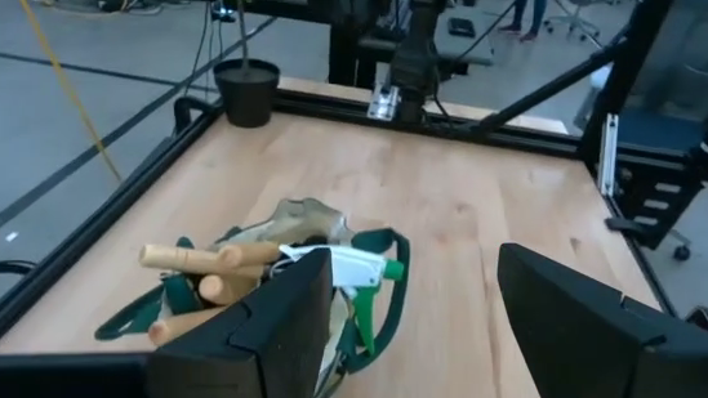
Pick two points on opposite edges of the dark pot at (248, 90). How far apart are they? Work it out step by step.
Actual size ≈ 9.4 cm
Edge pixels: (221, 93), (274, 93)
Apparent size = 274 - 221 = 53 px
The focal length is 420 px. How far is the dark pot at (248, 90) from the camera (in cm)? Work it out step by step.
Distance = focal length × actual size / apparent size = 420 × 9.4 / 53 = 74.5 cm
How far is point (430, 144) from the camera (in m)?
0.825
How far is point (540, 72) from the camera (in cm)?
373.4
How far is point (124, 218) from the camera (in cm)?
56.3
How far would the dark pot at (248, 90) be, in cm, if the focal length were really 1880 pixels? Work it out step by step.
Distance = focal length × actual size / apparent size = 1880 × 9.4 / 53 = 333.4 cm
